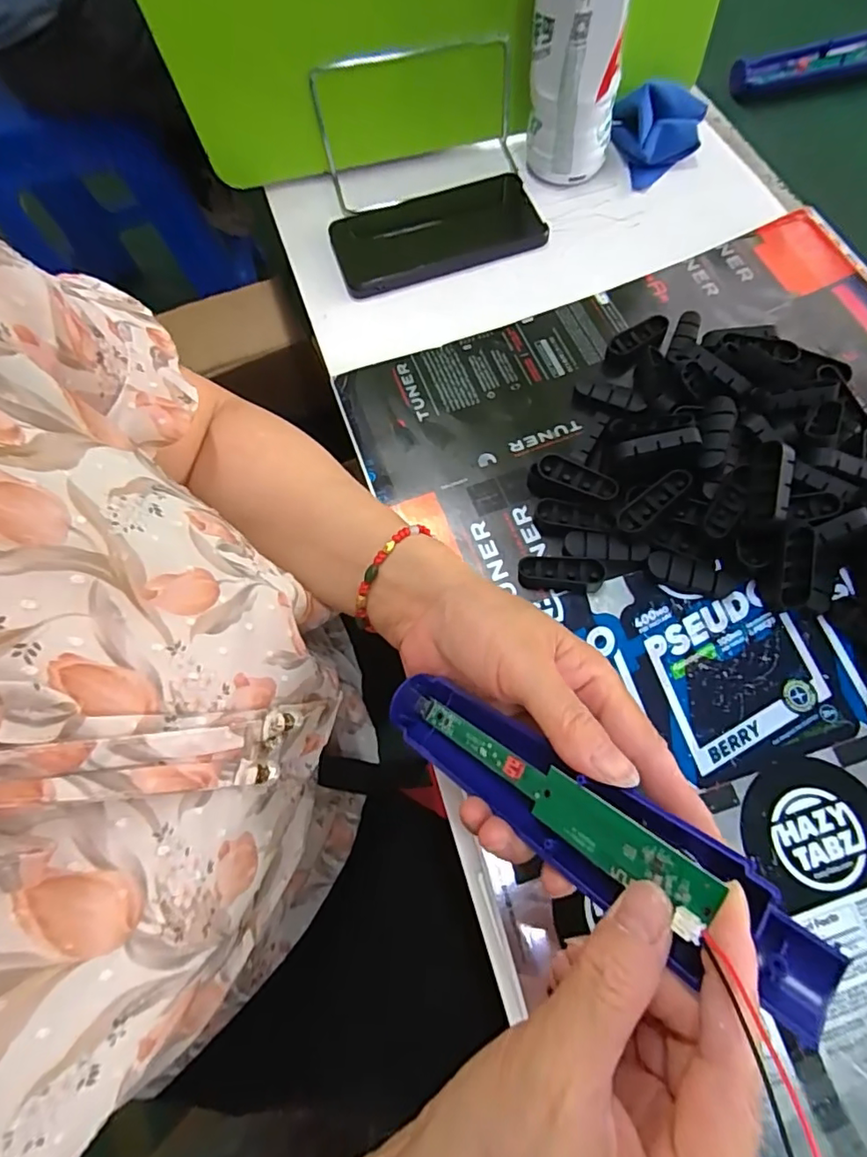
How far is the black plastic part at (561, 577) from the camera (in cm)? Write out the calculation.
Opposite edges: (517, 573), (605, 577)
True size ≈ 5.0 cm
Size in pixels = √((605 - 517)² + (577 - 573)²) = 88 px
Focal length ≈ 550 px
Distance from the camera = focal length × true size / size in pixels = 550 × 5.0 / 88 = 31.2 cm
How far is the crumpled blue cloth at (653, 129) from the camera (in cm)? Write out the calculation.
Opposite edges: (645, 81), (645, 190)
True size ≈ 8.6 cm
Size in pixels = 190 - 81 = 109 px
Distance from the camera = focal length × true size / size in pixels = 550 × 8.6 / 109 = 43.4 cm
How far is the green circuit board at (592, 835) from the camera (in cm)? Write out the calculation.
Opposite edges: (420, 702), (714, 919)
True size ≈ 13.9 cm
Size in pixels = √((714 - 420)² + (919 - 702)²) = 365 px
Distance from the camera = focal length × true size / size in pixels = 550 × 13.9 / 365 = 20.9 cm
